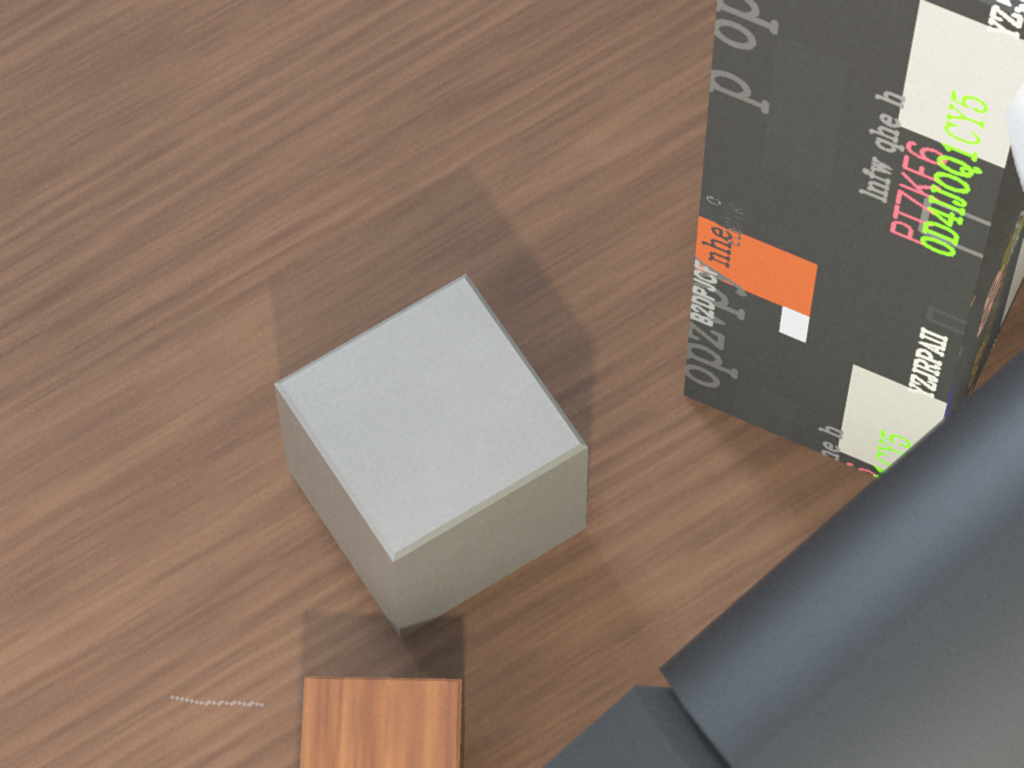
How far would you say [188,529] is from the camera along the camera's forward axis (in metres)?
0.806

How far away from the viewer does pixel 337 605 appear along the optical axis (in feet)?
2.620

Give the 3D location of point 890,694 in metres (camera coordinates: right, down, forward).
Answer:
(0.033, 0.027, 0.328)

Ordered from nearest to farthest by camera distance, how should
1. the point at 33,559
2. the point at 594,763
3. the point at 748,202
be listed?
the point at 594,763
the point at 748,202
the point at 33,559

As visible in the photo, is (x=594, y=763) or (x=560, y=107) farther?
(x=560, y=107)

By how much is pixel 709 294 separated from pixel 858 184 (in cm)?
7.7

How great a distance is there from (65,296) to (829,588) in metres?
0.512

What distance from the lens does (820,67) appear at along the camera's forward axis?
2.181ft

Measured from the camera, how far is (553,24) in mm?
856

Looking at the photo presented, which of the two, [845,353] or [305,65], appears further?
[305,65]

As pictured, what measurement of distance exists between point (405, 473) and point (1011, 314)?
0.151 meters

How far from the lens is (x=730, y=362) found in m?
0.791

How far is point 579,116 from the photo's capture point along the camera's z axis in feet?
2.776

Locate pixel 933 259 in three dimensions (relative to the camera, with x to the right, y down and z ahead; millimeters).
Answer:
(80, -24, 709)

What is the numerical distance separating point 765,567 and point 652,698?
461mm

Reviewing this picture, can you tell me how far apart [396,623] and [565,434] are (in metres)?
0.059

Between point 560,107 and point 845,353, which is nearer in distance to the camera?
point 845,353

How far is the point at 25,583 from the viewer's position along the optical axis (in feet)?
2.628

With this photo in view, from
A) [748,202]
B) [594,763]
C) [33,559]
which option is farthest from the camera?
[33,559]

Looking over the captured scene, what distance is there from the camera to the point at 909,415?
2.540ft

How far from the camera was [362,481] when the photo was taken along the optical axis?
76.0 cm

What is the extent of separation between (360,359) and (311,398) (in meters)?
0.013

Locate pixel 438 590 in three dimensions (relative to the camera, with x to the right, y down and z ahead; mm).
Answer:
(-15, 43, 783)
